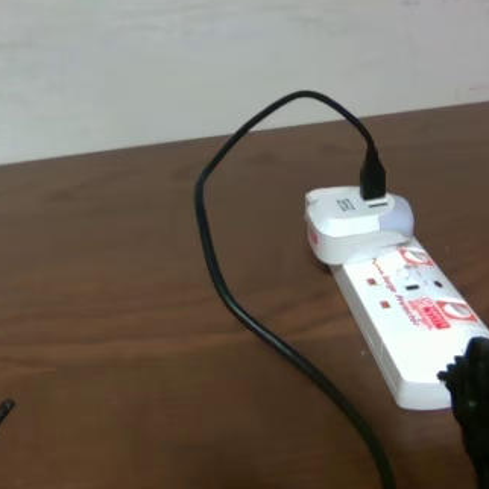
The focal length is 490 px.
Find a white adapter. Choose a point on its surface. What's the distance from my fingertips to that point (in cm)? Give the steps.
Where the fingertips would meet: pixel (196, 394), depth ≈ 9.5 cm
White adapter: pixel (419, 322), depth ≈ 29.0 cm
Forward = object depth - fingertip depth = 29.0 - 9.5 = 19.5 cm
Right of the fingertips ≈ 13.1 cm
Down from the fingertips ≈ 3.0 cm
Distance = √(forward² + right² + down²) = √(19.5² + 13.1² + 3.0²) = 23.7 cm
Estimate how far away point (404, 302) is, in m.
0.306
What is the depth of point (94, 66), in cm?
57.4
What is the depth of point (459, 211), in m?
0.422
